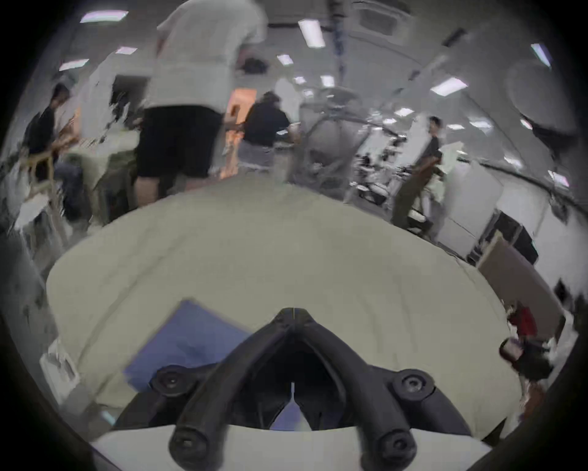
farther from camera: point (x=314, y=160) or point (x=264, y=271)?

Point (x=314, y=160)

farther from camera: point (x=407, y=156) or point (x=419, y=216)?

Point (x=407, y=156)

farther from camera: point (x=215, y=330) or point (x=434, y=178)?

Point (x=434, y=178)

How far away does point (x=403, y=109) sit from the point where this was shot?

483 centimeters

How far would I have to move to get from point (x=215, y=330) to point (x=403, y=109) in a straight line?

825 centimeters

Distance between point (x=407, y=156) and point (x=314, y=160) please

536 centimeters

